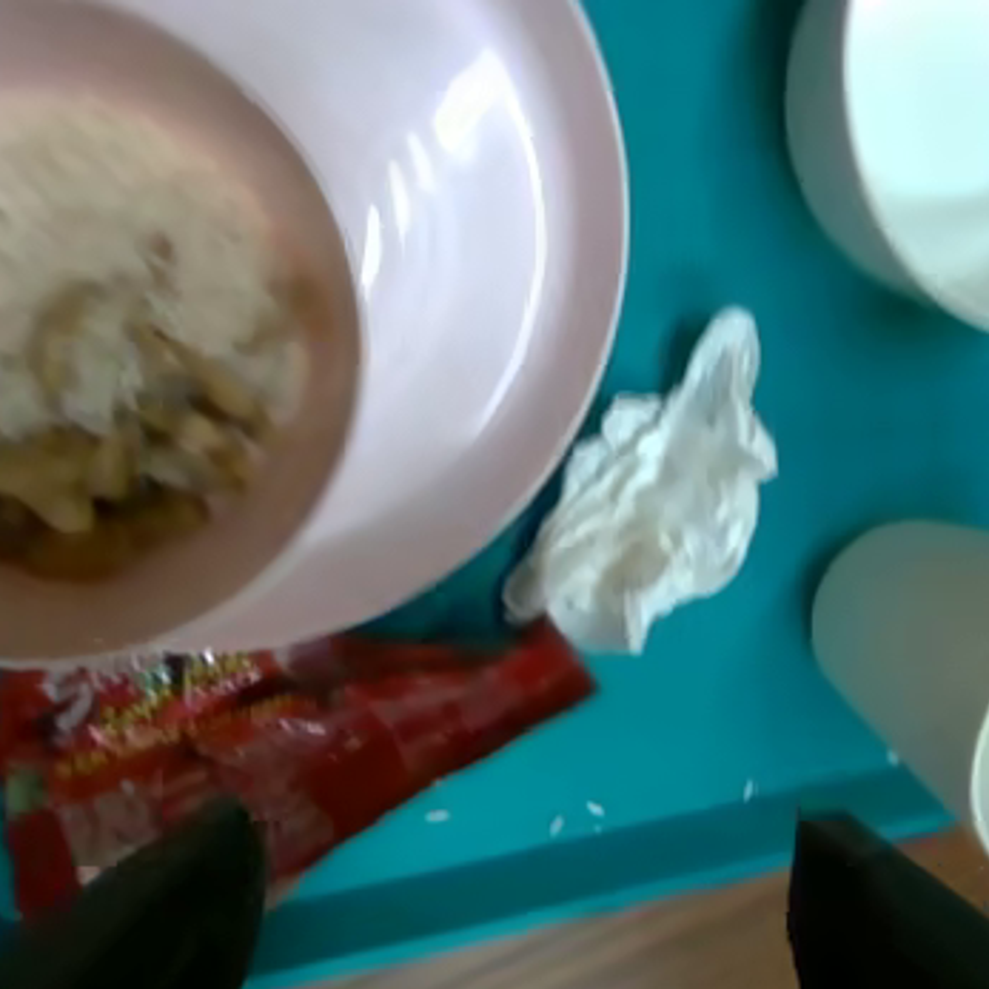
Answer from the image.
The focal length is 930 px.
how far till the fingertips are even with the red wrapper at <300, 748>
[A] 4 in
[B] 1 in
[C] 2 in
[A] 4 in

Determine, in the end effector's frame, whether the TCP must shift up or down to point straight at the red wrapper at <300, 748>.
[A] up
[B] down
[B] down

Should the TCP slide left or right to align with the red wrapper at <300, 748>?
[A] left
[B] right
[A] left

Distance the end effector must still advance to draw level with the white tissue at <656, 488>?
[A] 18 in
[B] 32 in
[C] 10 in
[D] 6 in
[D] 6 in

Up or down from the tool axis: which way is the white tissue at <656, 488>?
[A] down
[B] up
[A] down

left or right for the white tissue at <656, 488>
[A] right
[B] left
[A] right

